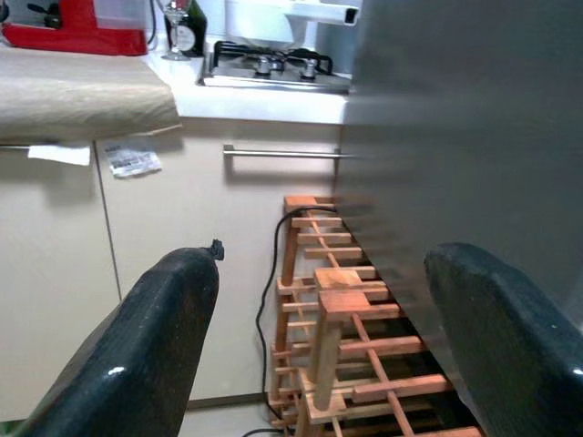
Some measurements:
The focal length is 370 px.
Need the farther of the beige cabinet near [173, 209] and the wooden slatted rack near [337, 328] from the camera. beige cabinet
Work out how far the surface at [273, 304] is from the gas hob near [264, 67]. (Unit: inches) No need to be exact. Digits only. 17
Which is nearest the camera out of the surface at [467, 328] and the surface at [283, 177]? surface at [467, 328]
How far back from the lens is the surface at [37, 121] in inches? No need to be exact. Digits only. 18
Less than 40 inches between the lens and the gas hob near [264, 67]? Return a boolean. True
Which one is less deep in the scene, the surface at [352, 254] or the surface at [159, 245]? surface at [352, 254]
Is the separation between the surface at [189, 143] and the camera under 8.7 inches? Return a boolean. False
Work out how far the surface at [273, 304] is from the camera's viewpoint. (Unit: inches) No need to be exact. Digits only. 29
